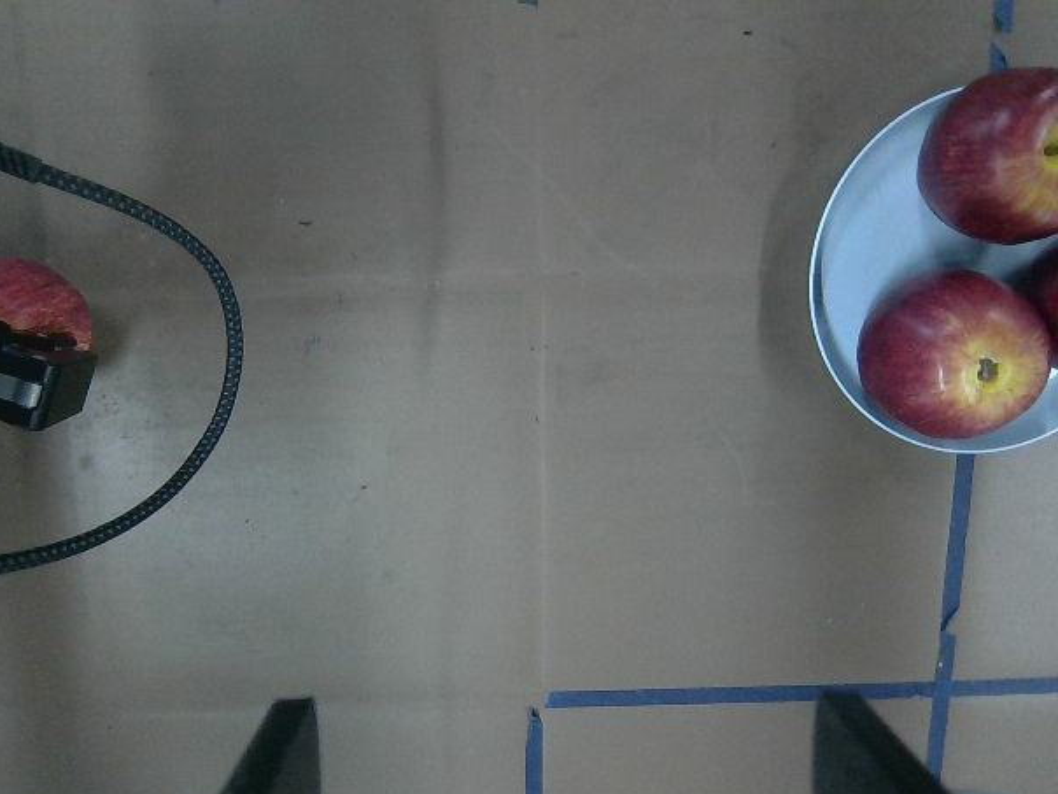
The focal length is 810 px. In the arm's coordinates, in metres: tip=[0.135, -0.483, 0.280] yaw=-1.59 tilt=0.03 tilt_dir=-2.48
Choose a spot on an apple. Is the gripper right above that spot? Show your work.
Apple: at (955, 349)
Where the gripper would land: (517, 463)
Gap right in the picture ≈ 0.196 m
Gap up in the picture ≈ 0.059 m
Picture right, in the arm's axes = (cos(yaw), sin(yaw)) = (cos(-1.59), sin(-1.59)) = (-0.019, -1.000)
Picture up, in the arm's axes = (-sin(yaw), cos(yaw)) = (1.000, -0.019)
Move = gap right × picture right + gap up × picture up = 0.196 × (-0.019, -1.000) + 0.059 × (1.000, -0.019) = (0.055, -0.197) m
New position = tip + move = (0.135, -0.483) + (0.055, -0.197) = (0.190, -0.680) m
Distance to move = √(0.055² + (-0.197)²) = 0.205 m
Lined up (within 0.02 m)? 0.205 ≥ 0.02, so no
